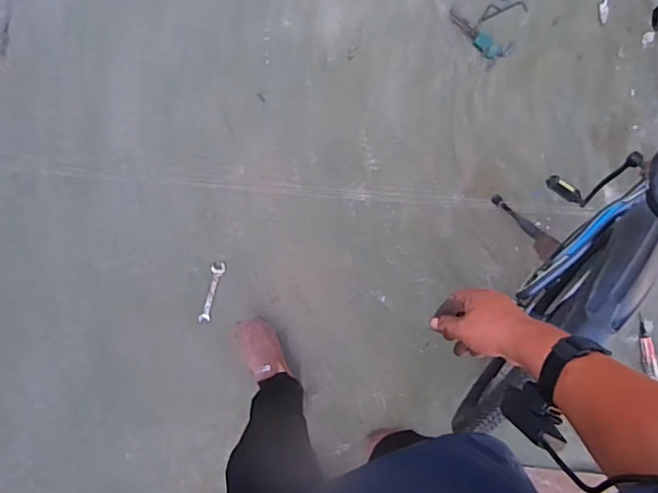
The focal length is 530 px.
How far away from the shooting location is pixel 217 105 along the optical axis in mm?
1286

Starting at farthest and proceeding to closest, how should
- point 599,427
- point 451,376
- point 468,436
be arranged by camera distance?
point 451,376 → point 468,436 → point 599,427

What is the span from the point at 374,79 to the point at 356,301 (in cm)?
54.9

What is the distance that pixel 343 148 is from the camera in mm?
1303

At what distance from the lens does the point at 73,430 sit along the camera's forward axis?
4.231 feet

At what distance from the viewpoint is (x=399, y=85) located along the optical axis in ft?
4.22

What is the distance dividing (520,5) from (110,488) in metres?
1.54

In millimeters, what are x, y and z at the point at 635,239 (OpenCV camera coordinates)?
(400, -9, 671)

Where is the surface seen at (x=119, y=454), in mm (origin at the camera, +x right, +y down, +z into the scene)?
(-501, 501, 1289)

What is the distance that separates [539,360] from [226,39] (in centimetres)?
108.9

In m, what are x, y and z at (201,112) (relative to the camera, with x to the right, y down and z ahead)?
(-0.306, -0.323, 1.286)

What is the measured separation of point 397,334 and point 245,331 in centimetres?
36.8

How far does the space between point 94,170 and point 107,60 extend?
0.26 metres

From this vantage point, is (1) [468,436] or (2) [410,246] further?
(2) [410,246]

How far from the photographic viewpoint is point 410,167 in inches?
50.32

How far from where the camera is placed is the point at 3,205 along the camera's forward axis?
4.214 feet

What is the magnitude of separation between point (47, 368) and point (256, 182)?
0.67 m

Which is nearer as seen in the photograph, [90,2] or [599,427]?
[599,427]

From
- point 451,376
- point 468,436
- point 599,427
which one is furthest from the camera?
point 451,376

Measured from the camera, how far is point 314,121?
4.268ft

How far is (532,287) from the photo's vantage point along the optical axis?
993 millimetres

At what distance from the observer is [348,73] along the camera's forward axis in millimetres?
1291

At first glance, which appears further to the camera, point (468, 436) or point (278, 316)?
point (278, 316)
